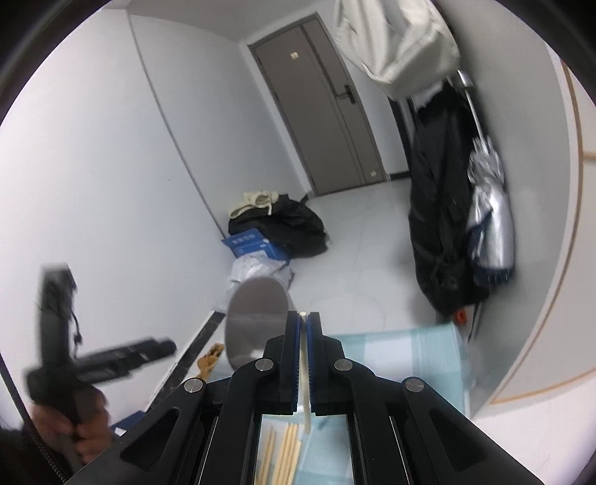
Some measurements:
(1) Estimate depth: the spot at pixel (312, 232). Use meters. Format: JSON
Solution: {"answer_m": 1.43}
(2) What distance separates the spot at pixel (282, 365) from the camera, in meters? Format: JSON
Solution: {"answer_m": 0.08}
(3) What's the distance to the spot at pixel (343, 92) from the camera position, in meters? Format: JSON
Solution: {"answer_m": 1.82}
